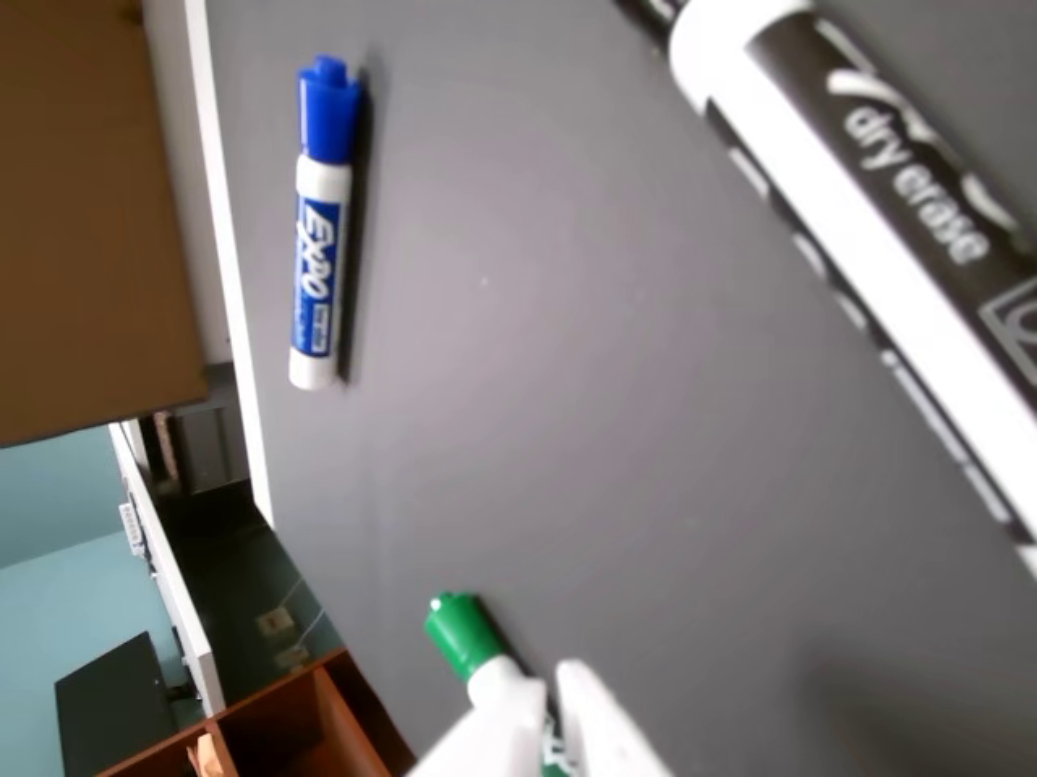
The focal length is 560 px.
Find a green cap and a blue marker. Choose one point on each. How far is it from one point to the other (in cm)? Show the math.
Green cap: at (457, 633), depth ≈ 18.1 cm
Blue marker: at (320, 243), depth ≈ 19.5 cm
Offset in the image plane ≈ 13.8 cm
Depth offset = 19.5 − 18.1 = 1.4 cm
Straight-line distance = √(offset in the image plane² + depth offset²) = √(13.8² + 1.4²) = 13.9 cm
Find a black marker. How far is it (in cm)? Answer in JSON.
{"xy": [908, 243], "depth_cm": 6.1}
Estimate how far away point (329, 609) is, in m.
0.36
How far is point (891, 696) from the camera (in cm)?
8.9
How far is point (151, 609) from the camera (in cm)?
231.1
